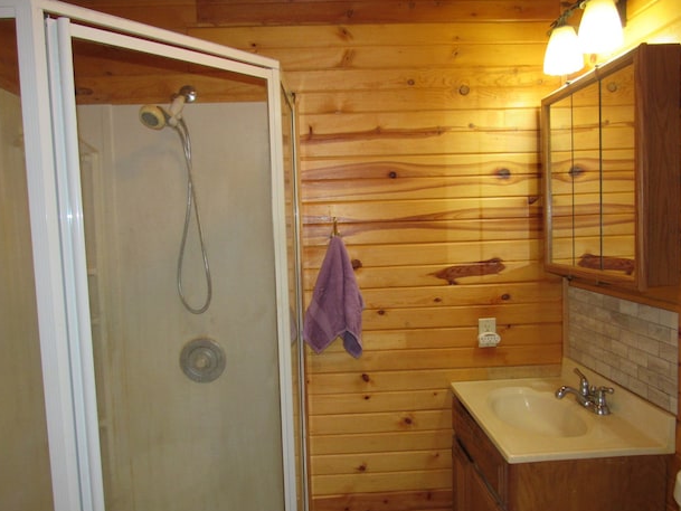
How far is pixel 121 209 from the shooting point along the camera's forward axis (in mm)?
1487

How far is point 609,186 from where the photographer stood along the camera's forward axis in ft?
4.40

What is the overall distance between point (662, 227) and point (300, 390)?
1409 mm

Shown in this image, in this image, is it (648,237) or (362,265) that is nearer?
(648,237)

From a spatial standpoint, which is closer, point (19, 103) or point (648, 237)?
point (19, 103)

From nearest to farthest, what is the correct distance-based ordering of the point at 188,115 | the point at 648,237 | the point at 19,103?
the point at 19,103 → the point at 648,237 → the point at 188,115

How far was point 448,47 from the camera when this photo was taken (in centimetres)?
175

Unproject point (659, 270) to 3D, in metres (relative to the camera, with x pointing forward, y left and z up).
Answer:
(1.18, -0.96, -0.04)

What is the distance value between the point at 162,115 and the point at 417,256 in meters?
1.22

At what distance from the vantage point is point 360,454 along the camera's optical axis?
6.01 feet

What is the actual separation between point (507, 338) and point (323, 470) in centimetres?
105

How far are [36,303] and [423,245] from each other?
1399 millimetres

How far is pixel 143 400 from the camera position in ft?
5.52

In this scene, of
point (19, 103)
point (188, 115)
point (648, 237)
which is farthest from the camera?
point (188, 115)

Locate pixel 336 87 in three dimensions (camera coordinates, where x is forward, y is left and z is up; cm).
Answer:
(175, 2, 74)

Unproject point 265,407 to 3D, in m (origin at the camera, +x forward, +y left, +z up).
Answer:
(1.64, 0.31, -0.63)

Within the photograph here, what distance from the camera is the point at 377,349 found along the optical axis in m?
1.81

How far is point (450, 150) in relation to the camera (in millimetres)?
1770

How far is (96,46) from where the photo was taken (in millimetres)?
1078

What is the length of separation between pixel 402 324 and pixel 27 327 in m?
1.35

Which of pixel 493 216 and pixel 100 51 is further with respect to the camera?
pixel 493 216

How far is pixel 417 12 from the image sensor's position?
5.70 ft

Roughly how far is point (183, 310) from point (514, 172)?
161 centimetres
